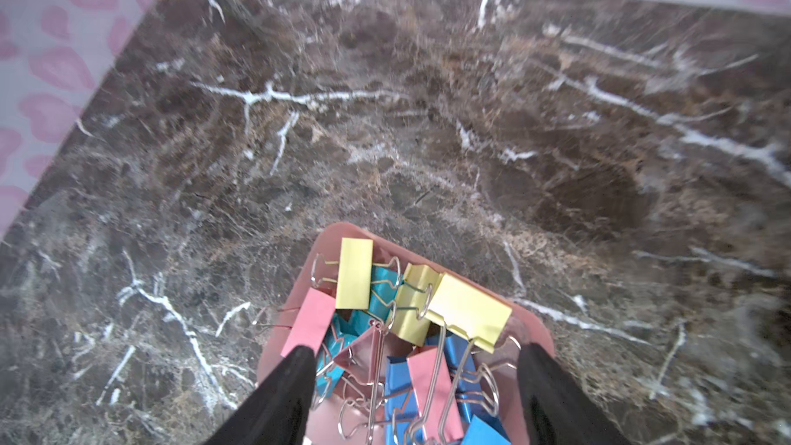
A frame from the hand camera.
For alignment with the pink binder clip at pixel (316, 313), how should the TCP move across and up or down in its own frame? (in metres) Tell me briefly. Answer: Move 0.075 meters to the left and 0.087 meters down.
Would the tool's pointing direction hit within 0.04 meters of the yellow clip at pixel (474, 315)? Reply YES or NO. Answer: NO
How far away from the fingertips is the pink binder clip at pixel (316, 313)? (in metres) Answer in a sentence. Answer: The gap from the gripper tips to the pink binder clip at pixel (316, 313) is around 0.152 meters.
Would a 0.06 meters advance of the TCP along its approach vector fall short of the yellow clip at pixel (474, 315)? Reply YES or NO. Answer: YES
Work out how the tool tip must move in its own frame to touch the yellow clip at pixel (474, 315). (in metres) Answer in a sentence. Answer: Shift 0.041 meters to the right, 0.068 meters down and 0.081 meters forward.
